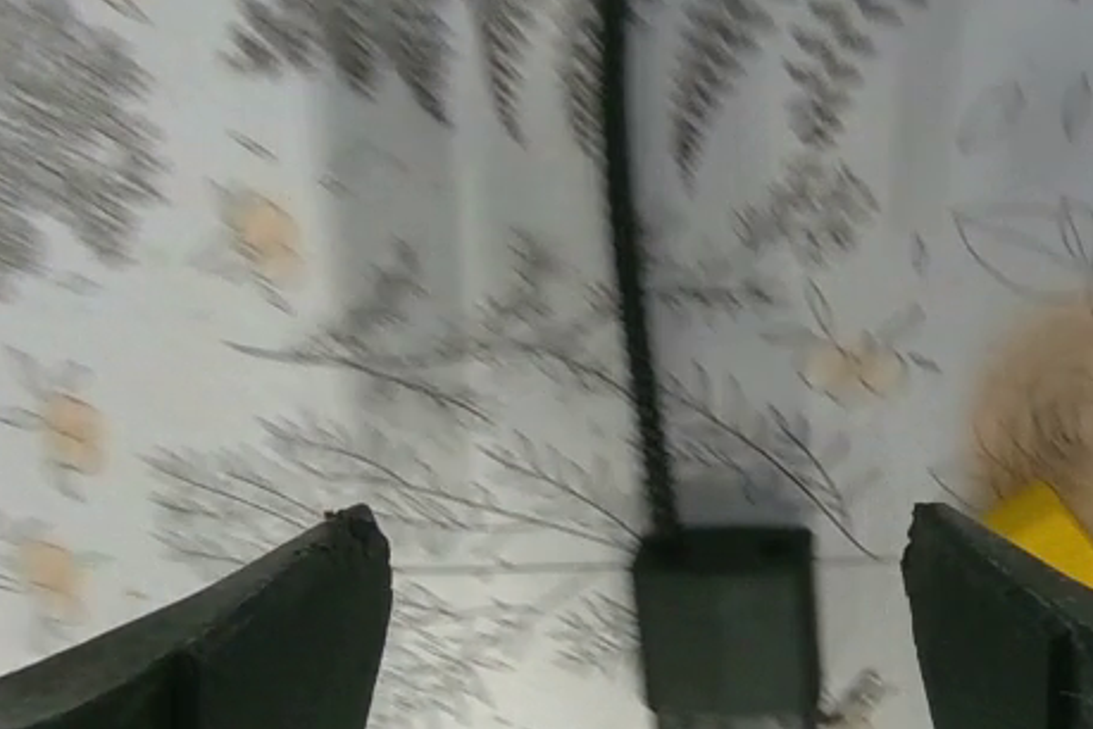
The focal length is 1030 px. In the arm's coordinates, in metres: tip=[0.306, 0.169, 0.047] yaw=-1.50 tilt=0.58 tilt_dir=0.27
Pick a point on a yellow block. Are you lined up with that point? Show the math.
Yellow block: pixel (1022, 511)
Going straight down, the gripper lands at: (678, 429)
Error right in the picture ≈ 0.061 m
Error up in the picture ≈ -0.011 m
Picture right, in the arm's axes = (cos(yaw), sin(yaw)) = (cos(-1.50), sin(-1.50)) = (0.071, -0.997)
Picture up, in the arm's axes = (-sin(yaw), cos(yaw)) = (0.997, 0.071)
Move = error right × picture right + error up × picture up = 0.061 × (0.071, -0.997) + (-0.011) × (0.997, 0.071) = (-0.007, -0.062) m
Goal = tip + move = (0.306, 0.169) + (-0.007, -0.062) = (0.299, 0.107) m
Distance to move = √((-0.007)² + (-0.062)²) = 0.062 m
Lined up (within 0.02 m)? 0.062 ≥ 0.02, so no
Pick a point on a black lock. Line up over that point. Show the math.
Black lock: pixel (727, 575)
Going straight down, the gripper lands at: (678, 429)
Error right in the picture ≈ 0.011 m
Error up in the picture ≈ -0.021 m
Picture right, in the arm's axes = (cos(yaw), sin(yaw)) = (cos(-1.50), sin(-1.50)) = (0.071, -0.997)
Picture up, in the arm's axes = (-sin(yaw), cos(yaw)) = (0.997, 0.071)
Move = error right × picture right + error up × picture up = 0.011 × (0.071, -0.997) + (-0.021) × (0.997, 0.071) = (-0.020, -0.012) m
Goal = tip + move = (0.306, 0.169) + (-0.020, -0.012) = (0.286, 0.157) m
Distance to move = √((-0.020)² + (-0.012)²) = 0.023 m
Lined up to begin with (within 0.02 m)? 0.023 ≥ 0.02, so no
